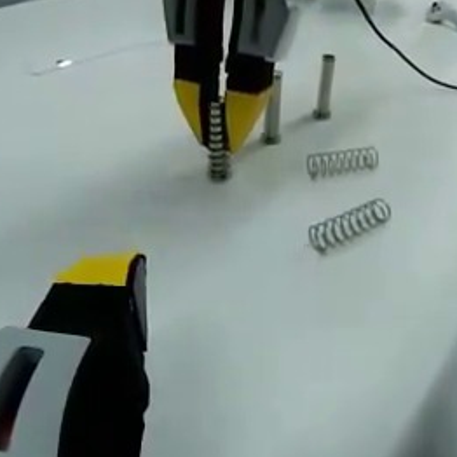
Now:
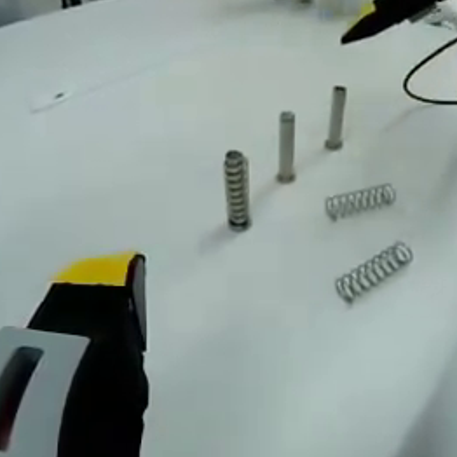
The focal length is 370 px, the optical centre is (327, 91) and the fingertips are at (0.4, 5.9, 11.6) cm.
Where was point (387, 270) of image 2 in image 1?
[364, 225]
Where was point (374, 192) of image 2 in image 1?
[357, 154]
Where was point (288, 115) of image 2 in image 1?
[276, 74]
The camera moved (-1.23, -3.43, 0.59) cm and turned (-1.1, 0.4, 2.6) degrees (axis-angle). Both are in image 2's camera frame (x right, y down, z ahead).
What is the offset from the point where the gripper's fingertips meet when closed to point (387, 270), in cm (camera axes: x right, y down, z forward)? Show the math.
Match in image 1: (364, 225)
Lens distortion: too large to triangulate
Estimated depth ≈ 20.6 cm
Right of the camera ≈ 3.7 cm
Down from the camera ≈ 11.0 cm
Offset = (right, down, depth) − fingertips = (3.7, 11.0, 20.6) − (0.4, 5.9, 11.6) = (3.3, 5.1, 9.0) cm
Would the fingertips close on that exact spot? no
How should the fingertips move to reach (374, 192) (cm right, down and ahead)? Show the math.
Match in image 1: (357, 154)
Lens distortion: small
Without the rotation = (357, 154) rotated by (1.1, -0.4, -2.6) degrees = (357, 145)
Parallax in y = 145 − 192 = -47 px
Pixels from centre = 145 − 91 = 54 px
Depth = (focal length × move down − pixels from centre × move ahead) ÷ parallax = (370 × (-3.43) − 54 × 0.59) ÷ (-47) = (-1269.1 − 31.86) ÷ (-47) = -1300.96 ÷ (-47) = 27.7 cm
Right of the camera ≈ 3.6 cm
Down from the camera ≈ 7.8 cm
Offset = (right, down, depth) − fingertips = (3.6, 7.8, 27.7) − (0.4, 5.9, 11.6) = (3.2, 1.9, 16.1) cm
Would the fingertips close on that exact spot? no
